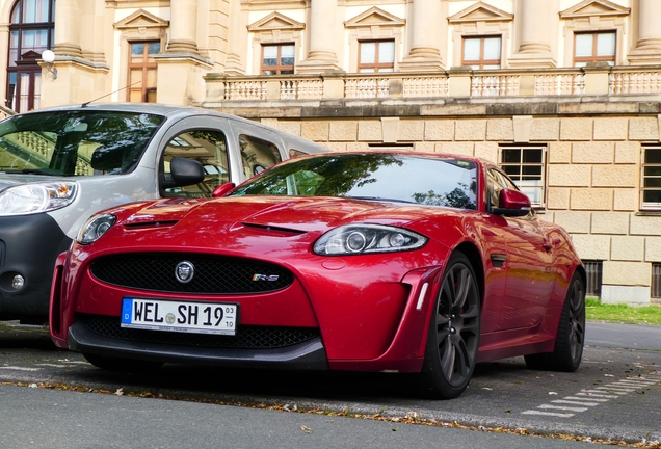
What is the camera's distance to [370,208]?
5.77 metres

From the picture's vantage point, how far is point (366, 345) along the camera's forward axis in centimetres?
516

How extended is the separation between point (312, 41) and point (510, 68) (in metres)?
7.21

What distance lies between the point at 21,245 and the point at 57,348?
3.56 ft

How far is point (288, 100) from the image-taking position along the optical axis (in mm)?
29531

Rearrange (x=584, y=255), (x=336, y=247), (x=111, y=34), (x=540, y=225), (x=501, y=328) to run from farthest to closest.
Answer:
(x=111, y=34), (x=584, y=255), (x=540, y=225), (x=501, y=328), (x=336, y=247)

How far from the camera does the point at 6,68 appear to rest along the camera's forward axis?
37.9 meters

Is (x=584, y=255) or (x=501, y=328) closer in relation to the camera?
(x=501, y=328)

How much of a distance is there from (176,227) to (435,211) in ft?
4.51

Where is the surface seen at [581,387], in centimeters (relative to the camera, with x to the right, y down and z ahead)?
(155, 100, 682)

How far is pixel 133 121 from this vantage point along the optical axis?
8594 mm

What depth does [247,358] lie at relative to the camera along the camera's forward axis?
17.1 feet

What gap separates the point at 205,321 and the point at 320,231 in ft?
2.29

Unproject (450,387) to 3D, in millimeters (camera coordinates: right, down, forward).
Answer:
(606, 821, 5582)

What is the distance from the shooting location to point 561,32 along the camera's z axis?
100ft

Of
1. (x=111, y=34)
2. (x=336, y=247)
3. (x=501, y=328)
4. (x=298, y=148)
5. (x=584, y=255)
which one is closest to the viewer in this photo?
(x=336, y=247)

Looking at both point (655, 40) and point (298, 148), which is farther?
point (655, 40)

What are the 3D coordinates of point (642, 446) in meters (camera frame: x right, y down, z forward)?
(1.24, 0.88, 4.40)

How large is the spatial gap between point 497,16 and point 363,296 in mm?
27181

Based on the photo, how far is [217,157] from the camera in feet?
29.5

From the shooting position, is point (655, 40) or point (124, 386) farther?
point (655, 40)

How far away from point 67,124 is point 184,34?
24.0 m

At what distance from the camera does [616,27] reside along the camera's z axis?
98.8 ft
